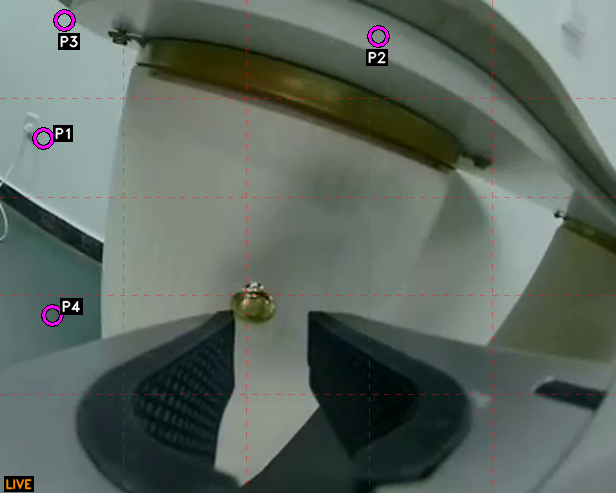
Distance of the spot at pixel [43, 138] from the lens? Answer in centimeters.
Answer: Estimated at 68.7 centimeters.
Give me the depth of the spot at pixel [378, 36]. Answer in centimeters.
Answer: 6.8 centimeters or so.
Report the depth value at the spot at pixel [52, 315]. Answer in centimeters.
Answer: Maybe 64.4 centimeters.
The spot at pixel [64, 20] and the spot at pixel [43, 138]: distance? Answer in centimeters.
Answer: Somewhere around 47.7 centimeters.
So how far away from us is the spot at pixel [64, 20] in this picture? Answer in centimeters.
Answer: 50.2 centimeters.
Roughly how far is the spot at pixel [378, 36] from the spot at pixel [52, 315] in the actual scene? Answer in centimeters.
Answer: Looks like 105.4 centimeters.
